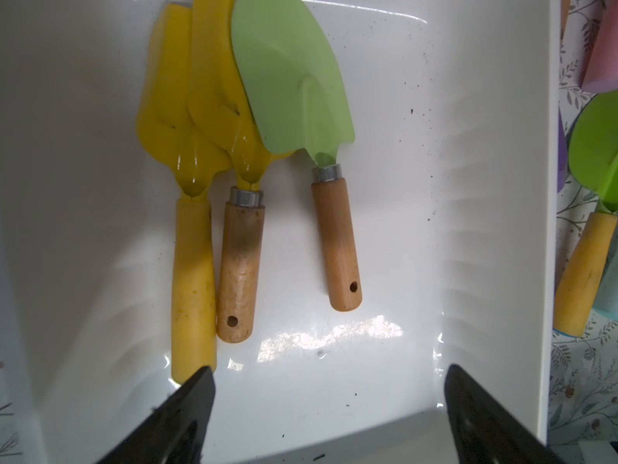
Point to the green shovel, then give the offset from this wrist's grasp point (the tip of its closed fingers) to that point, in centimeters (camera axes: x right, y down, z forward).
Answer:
(289, 79), offset (-1.7, -12.9, 4.9)

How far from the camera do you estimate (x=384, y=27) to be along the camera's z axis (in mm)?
173

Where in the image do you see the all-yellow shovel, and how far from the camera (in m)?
(191, 282), 0.143 m

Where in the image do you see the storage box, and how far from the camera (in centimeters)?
(399, 240), 19.0 centimeters

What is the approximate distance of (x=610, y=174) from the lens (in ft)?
0.634

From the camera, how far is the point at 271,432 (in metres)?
0.188

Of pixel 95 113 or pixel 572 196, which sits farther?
pixel 572 196

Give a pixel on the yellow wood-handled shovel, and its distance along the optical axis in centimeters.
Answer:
[240, 260], 14.5 centimeters

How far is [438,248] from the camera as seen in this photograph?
0.195m

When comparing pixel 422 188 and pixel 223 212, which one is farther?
pixel 422 188

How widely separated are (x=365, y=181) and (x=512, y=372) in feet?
0.488

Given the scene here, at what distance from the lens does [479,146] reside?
0.538 feet

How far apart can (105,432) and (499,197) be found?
0.807 ft

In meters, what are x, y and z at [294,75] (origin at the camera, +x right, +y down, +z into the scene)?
(-0.007, -0.081, 0.145)

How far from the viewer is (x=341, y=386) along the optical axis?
0.193m

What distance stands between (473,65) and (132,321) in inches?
10.06

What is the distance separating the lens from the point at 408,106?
181 millimetres

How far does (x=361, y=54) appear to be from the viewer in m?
0.172

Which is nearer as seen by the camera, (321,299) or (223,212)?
(223,212)

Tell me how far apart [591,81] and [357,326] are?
269mm

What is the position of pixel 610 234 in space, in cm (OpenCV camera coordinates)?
(24.7, 0.2, 19.4)
